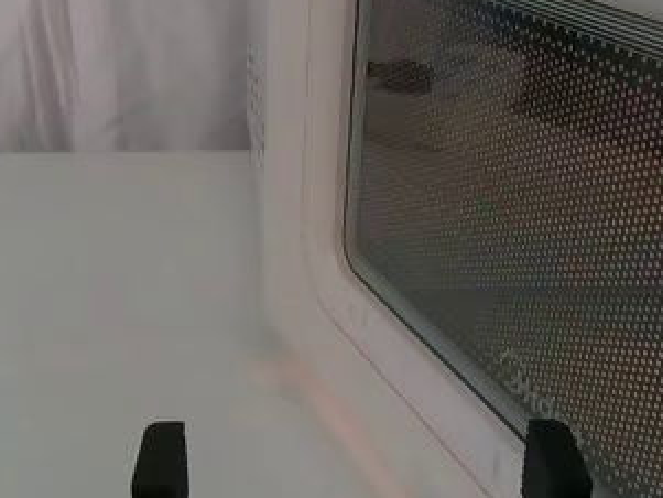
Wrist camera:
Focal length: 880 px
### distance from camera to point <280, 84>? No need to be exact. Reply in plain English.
In this image, the depth of point <280, 84> is roughly 35 cm.

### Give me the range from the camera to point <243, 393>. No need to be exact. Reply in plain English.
The z-distance from the camera to point <243, 393> is 39 cm.

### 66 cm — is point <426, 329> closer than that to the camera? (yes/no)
Yes.

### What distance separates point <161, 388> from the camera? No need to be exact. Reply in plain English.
In this image, the depth of point <161, 388> is roughly 39 cm.

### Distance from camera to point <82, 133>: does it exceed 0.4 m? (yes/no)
Yes.

